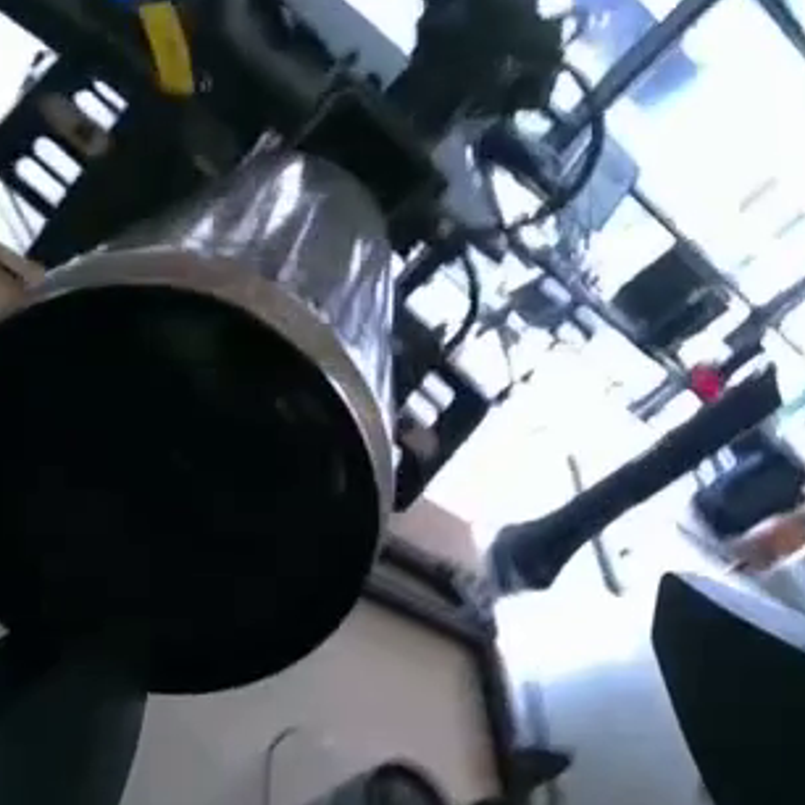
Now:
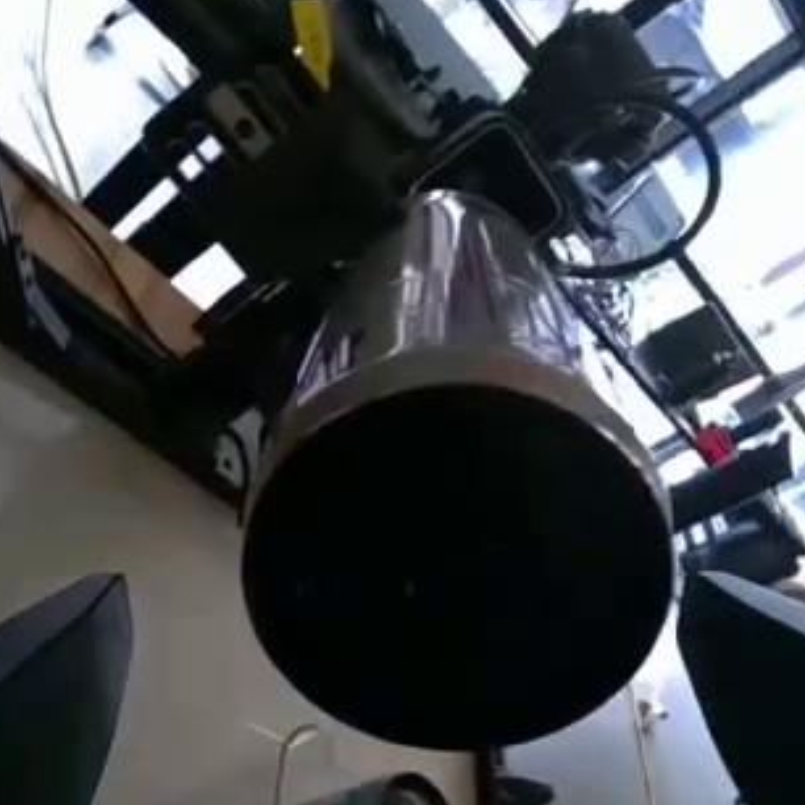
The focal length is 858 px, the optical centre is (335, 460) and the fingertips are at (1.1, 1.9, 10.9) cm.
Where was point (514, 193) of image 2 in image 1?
[374, 154]
